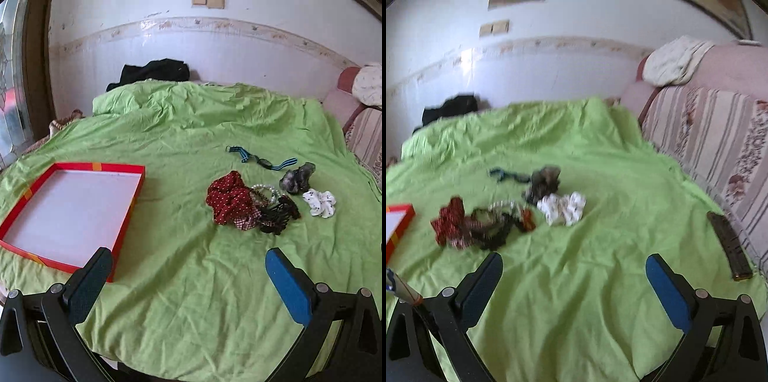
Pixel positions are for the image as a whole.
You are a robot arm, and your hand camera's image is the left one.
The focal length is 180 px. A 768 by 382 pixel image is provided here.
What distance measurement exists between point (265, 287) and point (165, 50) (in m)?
1.06

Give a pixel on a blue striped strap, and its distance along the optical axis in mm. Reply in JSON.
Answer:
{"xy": [262, 160], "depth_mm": 488}

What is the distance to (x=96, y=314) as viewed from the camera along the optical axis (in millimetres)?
161

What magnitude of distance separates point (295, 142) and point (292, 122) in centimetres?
10.7

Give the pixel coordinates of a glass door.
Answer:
(0,88)

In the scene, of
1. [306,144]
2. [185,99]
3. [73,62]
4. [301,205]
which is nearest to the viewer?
[301,205]

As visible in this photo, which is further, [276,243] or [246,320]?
[276,243]

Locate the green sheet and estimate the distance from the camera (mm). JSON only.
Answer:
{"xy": [191, 132], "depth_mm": 606}

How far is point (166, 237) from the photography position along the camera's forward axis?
0.27 meters

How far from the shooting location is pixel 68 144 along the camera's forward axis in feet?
1.73

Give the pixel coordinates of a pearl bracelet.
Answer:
[267, 191]

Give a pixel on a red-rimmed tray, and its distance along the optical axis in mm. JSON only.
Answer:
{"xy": [126, 217], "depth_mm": 268}

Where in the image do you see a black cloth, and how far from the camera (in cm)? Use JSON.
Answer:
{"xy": [156, 72], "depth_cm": 70.6}

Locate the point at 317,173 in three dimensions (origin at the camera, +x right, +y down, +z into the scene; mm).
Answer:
(393, -58, 461)

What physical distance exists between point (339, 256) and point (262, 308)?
0.625 ft

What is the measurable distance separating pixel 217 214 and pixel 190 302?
147 millimetres

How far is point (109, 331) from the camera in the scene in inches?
5.83

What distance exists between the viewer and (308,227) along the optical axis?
297 mm

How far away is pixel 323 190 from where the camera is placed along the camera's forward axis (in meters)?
0.39

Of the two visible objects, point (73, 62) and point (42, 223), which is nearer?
point (42, 223)

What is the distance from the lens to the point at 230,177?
31.6cm

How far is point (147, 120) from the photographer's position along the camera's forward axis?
0.63 meters

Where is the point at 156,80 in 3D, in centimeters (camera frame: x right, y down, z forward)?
(-15.5, -50.6, 69.9)
